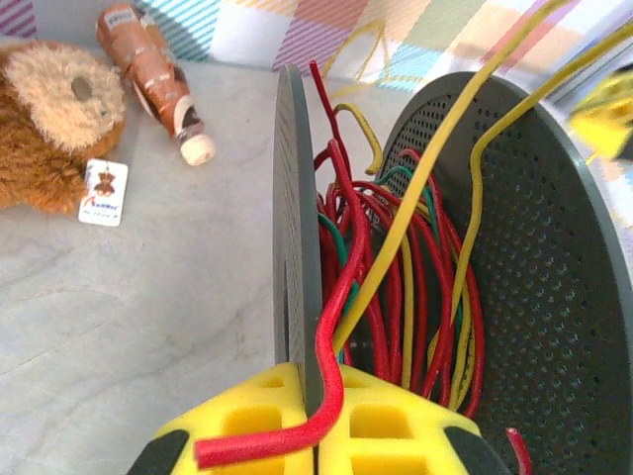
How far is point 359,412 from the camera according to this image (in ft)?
0.232

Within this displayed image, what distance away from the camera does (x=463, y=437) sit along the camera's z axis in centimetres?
6.0

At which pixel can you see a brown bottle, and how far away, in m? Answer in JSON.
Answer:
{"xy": [153, 74], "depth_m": 0.370}

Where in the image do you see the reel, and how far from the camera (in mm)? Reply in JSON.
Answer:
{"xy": [554, 298], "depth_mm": 121}

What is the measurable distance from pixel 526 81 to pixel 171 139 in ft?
2.243

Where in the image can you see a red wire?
[341, 298]

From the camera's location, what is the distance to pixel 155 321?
1.052ft

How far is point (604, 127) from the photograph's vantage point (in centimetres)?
25.7

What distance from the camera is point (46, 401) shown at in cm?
26.7

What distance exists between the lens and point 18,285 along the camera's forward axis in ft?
0.951

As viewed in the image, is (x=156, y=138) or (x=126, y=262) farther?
(x=156, y=138)

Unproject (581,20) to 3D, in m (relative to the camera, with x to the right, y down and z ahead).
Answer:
(0.438, -0.354, 0.624)

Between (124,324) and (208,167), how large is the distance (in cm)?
18.0

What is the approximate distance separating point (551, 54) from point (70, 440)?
86.4 cm

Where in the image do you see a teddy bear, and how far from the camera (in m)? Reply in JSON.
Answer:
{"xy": [49, 119], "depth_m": 0.278}

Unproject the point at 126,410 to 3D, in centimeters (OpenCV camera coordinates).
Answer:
(-13.7, 12.7, 28.5)

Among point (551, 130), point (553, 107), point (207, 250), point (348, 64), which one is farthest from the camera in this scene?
point (553, 107)

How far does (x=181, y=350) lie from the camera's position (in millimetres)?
319

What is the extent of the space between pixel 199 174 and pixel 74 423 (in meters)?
0.241

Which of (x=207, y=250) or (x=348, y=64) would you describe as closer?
(x=207, y=250)

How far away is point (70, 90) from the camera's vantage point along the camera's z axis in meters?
0.280
